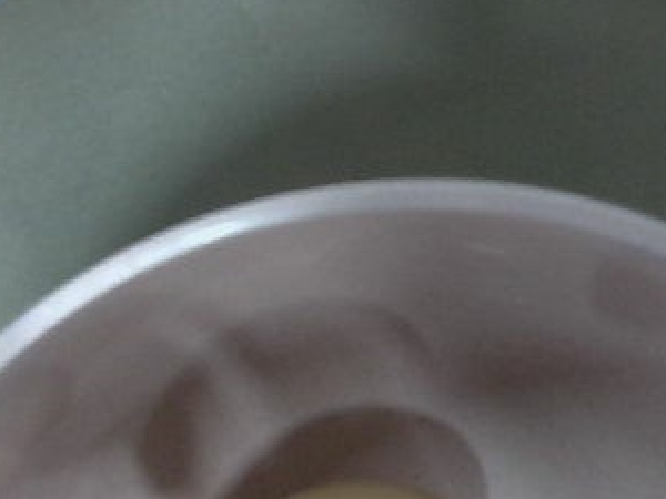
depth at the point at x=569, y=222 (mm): 114
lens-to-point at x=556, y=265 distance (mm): 137
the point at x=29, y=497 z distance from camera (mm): 152
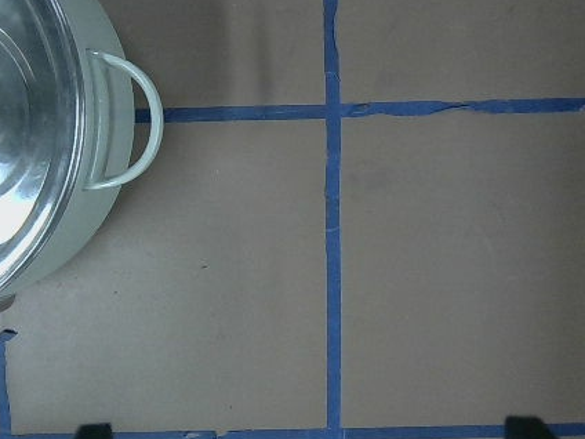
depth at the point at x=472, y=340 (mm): 480
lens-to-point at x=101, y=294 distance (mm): 461
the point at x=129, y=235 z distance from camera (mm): 456
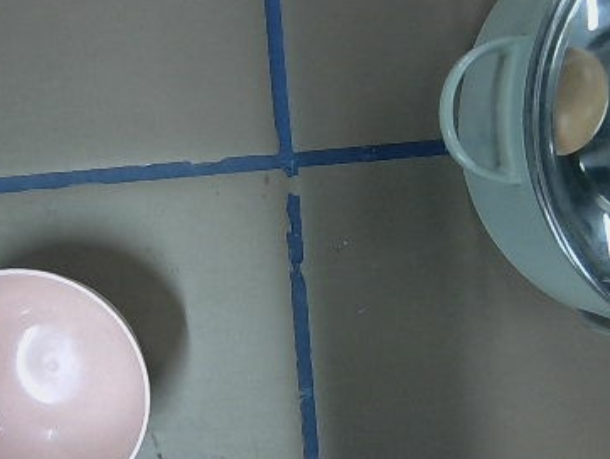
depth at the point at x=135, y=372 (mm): 474
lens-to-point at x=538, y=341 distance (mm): 530
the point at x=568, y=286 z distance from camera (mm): 426
